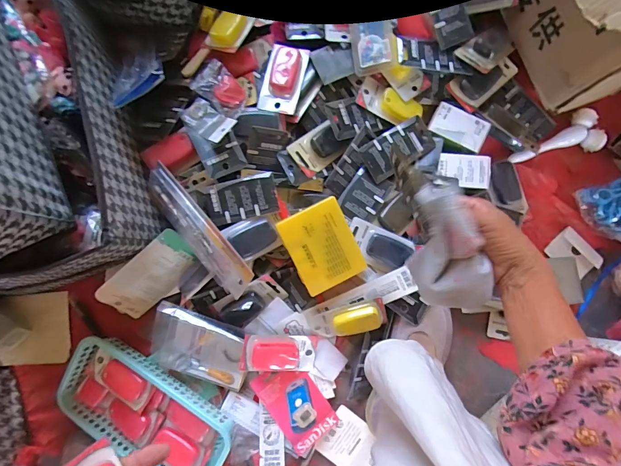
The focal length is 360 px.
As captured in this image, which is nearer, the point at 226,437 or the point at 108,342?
the point at 226,437

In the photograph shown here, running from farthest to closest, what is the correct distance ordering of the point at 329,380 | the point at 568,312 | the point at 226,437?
the point at 329,380, the point at 226,437, the point at 568,312

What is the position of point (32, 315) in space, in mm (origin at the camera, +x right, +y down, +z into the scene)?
(-459, 137, 586)

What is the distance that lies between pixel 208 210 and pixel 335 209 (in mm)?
177

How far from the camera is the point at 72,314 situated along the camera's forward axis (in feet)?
1.907

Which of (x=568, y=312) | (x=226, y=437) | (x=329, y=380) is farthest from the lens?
(x=329, y=380)

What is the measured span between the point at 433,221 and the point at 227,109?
0.333 m

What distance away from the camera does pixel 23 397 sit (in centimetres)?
57.3

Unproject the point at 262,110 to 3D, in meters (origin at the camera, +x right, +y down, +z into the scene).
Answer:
(-0.071, -0.182, 0.525)

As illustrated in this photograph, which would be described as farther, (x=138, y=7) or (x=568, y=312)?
(x=138, y=7)

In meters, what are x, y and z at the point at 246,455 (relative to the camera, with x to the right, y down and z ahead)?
(-0.101, 0.348, 0.555)

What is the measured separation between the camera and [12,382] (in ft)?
1.872

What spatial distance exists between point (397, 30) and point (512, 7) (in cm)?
17.8

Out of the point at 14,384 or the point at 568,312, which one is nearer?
the point at 568,312

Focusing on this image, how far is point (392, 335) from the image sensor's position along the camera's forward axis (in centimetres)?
52.7

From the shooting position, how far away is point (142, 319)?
1.866 feet

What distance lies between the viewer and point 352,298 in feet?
1.684

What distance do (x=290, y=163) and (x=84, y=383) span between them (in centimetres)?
46.2

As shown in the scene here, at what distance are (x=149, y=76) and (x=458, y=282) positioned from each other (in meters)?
0.448

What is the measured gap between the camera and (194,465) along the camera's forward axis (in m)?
0.504

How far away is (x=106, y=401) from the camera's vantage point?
0.541m

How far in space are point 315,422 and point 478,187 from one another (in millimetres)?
422

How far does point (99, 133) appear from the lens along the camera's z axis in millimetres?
434
